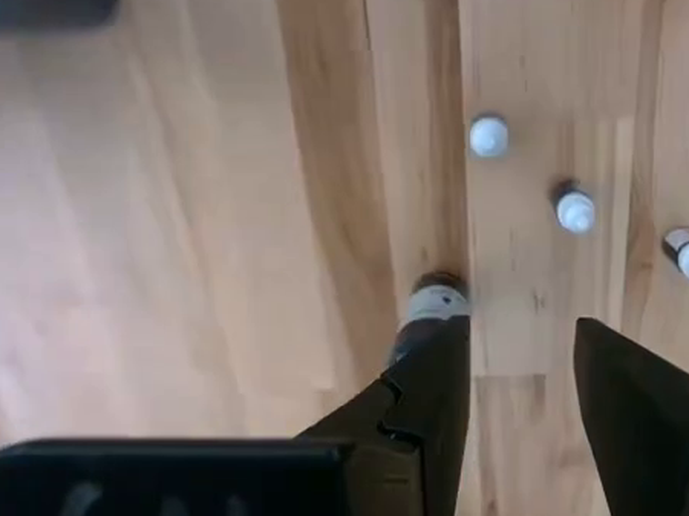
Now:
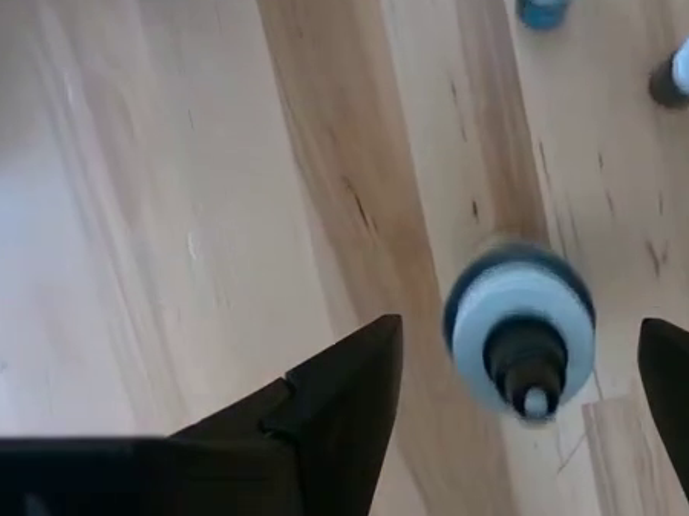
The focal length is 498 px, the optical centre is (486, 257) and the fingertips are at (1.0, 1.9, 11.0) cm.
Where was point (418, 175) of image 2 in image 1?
[390, 228]
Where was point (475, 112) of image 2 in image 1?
[433, 198]
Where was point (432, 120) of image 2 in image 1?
[404, 196]
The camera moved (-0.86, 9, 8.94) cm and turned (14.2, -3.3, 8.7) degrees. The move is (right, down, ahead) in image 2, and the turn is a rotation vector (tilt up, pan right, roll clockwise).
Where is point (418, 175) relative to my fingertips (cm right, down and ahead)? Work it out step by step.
Match in image 1: (390, 228)
Lens distortion: small
Corrected for the turn = (390, 228) rotated by (-14.2, 3.3, -8.7) degrees = (424, 365)
Disparity in y = 365 - 175 = 190 px
Pixels from centre = 365 - 257 = 108 px
Depth = (focal length × move down - pixels from centre × move ahead) / disparity = (498 × 9 - 108 × 8.94) / 190 = (4482 - 965.52) / 190 = 3516.48 / 190 = 18.5 cm
Right of the camera = (x - centre x) × depth / focal length = (418 - 486) × 18.5 / 498 = -2.5 cm
Down from the camera = (y - centre y) × depth / focal length = (175 - 257) × 18.5 / 498 = -3.0 cm
From the fingertips = (right, down, depth) - fingertips = (-2.5, -3.0, 18.5) - (1.0, 1.9, 11.0) = (-3.5, -4.9, 7.5) cm
If I closed now, would that point be between the fingertips? no
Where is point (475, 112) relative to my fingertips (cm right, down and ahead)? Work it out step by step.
Match in image 1: (433, 198)
Lens distortion: small
Corrected for the turn = (433, 198) rotated by (-14.2, 3.3, -8.7) degrees = (463, 328)
Disparity in y = 328 - 112 = 216 px
Pixels from centre = 328 - 257 = 71 px
Depth = (focal length × move down - pixels from centre × move ahead) / disparity = (498 × 9 - 71 × 8.94) / 216 = (4482 - 634.74) / 216 = 3847.26 / 216 = 17.8 cm
Right of the camera = (x - centre x) × depth / focal length = (475 - 486) × 17.8 / 498 = -0.4 cm
Down from the camera = (y - centre y) × depth / focal length = (112 - 257) × 17.8 / 498 = -5.2 cm
From the fingertips = (right, down, depth) - fingertips = (-0.4, -5.2, 17.8) - (1.0, 1.9, 11.0) = (-1.4, -7.1, 6.8) cm
If I closed now, would that point be between the fingertips? no
